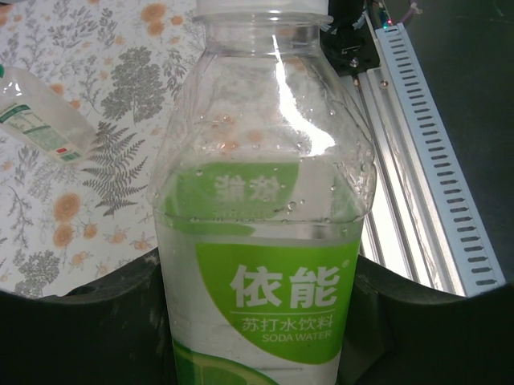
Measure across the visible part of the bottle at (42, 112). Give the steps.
True size ≈ 7.6 cm
Edges: (21, 141), (56, 94)
Size in the image = √((56 − 21)² + (141 − 94)²) = 59 px
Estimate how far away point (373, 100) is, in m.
0.412
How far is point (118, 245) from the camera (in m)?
0.396
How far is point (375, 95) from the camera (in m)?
0.414
